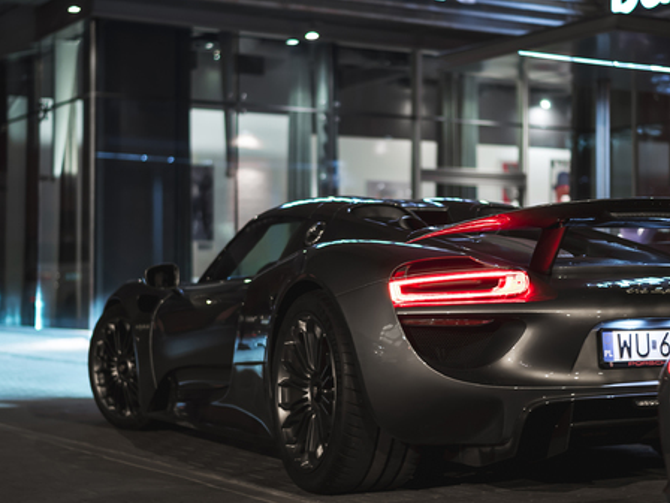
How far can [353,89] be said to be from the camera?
2057 centimetres

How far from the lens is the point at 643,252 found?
568cm

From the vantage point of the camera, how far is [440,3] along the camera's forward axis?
19796 millimetres

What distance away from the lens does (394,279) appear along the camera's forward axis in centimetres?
470

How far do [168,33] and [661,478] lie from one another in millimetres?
15136

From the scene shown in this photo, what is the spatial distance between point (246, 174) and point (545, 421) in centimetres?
1560

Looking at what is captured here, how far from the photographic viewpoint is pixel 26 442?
22.9 feet

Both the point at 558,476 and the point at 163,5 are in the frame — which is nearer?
the point at 558,476

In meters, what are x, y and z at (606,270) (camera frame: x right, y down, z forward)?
(1.08, 0.07, 4.86)

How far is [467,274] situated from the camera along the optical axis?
4620 millimetres

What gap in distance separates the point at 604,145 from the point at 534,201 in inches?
253

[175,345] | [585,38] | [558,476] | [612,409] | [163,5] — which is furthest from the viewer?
[163,5]

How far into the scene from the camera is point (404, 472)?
4.94m

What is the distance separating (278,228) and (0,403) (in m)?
6.28

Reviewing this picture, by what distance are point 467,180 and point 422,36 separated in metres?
2.53

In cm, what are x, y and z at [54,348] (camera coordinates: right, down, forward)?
(-362, 125, 1598)

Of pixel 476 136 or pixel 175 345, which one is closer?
pixel 175 345

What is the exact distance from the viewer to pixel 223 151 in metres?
19.7

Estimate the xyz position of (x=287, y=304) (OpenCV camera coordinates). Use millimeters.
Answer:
(-205, 231, 5350)

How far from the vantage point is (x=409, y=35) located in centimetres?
2053

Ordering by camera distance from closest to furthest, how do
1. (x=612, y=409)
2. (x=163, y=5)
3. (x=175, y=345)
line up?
(x=612, y=409) < (x=175, y=345) < (x=163, y=5)

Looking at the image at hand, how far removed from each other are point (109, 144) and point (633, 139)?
844cm

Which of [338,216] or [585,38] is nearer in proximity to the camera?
[338,216]
